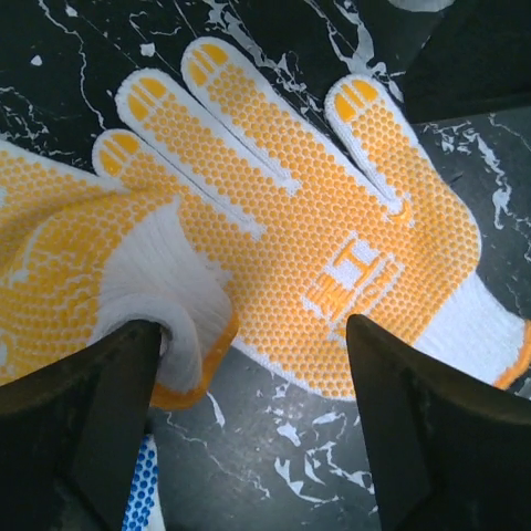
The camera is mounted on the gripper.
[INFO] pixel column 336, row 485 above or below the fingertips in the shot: below
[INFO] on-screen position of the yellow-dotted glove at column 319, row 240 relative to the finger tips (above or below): above
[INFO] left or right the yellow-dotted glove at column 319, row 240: right
